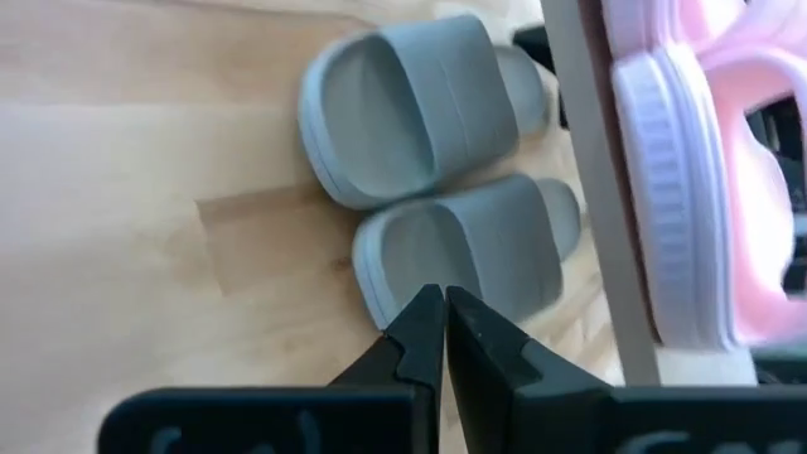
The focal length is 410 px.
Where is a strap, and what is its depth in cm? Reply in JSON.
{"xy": [444, 48], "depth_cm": 24.5}
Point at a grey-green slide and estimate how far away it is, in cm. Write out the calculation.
Location: (421, 98)
Opposite edges: (395, 25), (443, 180)
Span in pixels = sqrt((443 - 395)**2 + (180 - 25)**2) = 162 px
Real span ~ 9.4 cm
Depth = focal length * real span / span in pixels = 410 * 9.4 / 162 = 23.8 cm
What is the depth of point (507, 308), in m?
0.246
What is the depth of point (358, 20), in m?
0.261
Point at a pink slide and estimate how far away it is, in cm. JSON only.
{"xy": [708, 182], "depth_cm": 12.6}
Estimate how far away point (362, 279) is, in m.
0.206
